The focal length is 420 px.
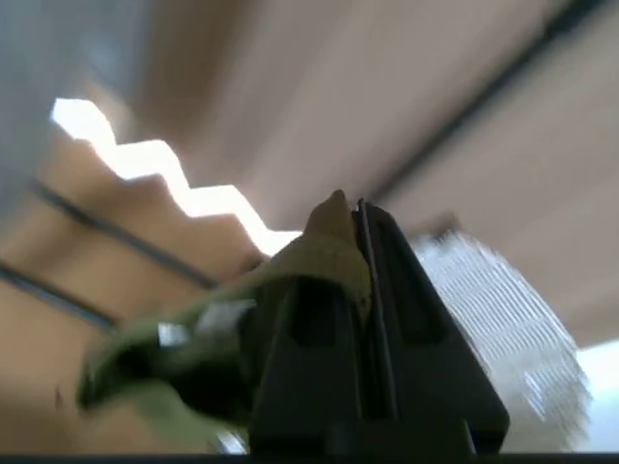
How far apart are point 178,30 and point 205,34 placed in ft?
0.134

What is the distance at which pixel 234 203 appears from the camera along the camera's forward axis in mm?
831

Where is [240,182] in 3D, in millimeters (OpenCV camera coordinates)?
(-126, -91, 775)

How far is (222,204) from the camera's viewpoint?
82.1 cm

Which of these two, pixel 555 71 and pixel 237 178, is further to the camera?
pixel 237 178

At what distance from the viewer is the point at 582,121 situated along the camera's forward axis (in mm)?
547

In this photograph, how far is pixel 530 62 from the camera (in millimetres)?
499

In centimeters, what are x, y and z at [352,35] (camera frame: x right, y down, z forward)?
(5.5, -24.7, 52.3)

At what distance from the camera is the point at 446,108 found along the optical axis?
0.568 meters

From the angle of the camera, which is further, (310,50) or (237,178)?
(237,178)

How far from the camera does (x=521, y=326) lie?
0.575 meters

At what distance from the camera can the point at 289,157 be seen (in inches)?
27.46

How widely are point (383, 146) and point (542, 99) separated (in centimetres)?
21.9

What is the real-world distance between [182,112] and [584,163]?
2.050 feet

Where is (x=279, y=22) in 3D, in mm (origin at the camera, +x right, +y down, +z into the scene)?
(-38, -267, 534)

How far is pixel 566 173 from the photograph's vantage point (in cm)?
61.1

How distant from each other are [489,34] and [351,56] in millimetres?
168

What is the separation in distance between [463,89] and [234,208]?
1.564ft

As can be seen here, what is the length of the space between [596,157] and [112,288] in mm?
767

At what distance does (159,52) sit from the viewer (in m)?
0.620
